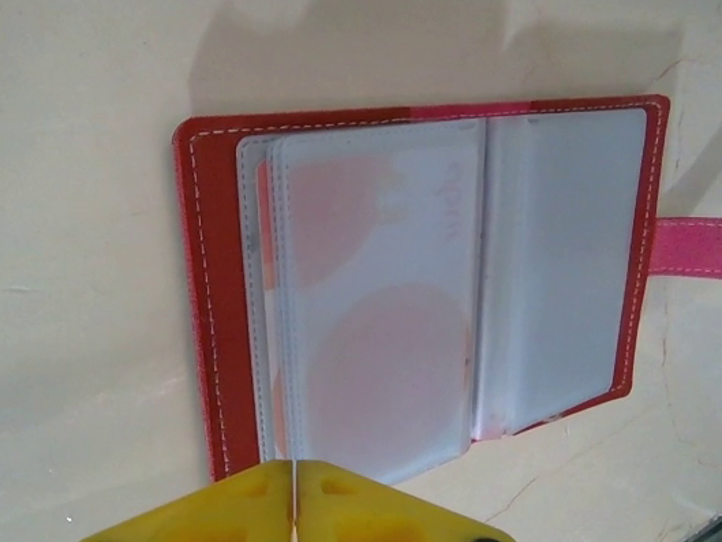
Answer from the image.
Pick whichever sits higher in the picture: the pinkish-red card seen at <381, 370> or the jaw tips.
The pinkish-red card seen at <381, 370>.
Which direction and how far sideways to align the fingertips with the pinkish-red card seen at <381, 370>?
Right 0.022 m.
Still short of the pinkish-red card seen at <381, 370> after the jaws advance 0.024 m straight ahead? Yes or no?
Yes.
